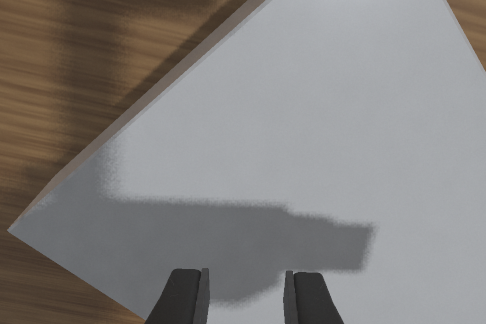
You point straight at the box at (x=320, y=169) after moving nineteen millimetres to the right and seventeen millimetres up.
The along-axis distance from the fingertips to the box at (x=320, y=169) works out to twenty-three millimetres.
